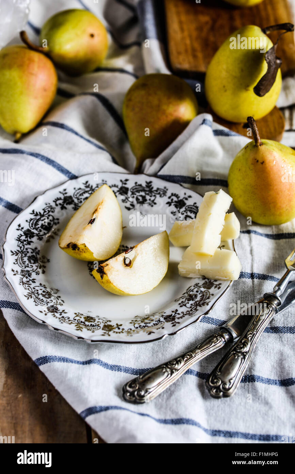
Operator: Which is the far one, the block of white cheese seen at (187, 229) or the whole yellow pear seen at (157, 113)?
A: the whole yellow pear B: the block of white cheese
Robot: A
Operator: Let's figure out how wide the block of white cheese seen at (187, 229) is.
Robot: 0.020 metres
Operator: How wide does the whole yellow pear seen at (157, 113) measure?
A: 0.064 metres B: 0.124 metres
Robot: A
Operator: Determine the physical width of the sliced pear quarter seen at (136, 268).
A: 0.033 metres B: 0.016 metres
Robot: A
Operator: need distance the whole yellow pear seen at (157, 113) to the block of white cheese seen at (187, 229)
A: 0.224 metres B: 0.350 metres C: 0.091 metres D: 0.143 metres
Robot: D
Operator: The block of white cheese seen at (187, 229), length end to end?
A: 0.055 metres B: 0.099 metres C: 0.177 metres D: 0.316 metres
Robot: A
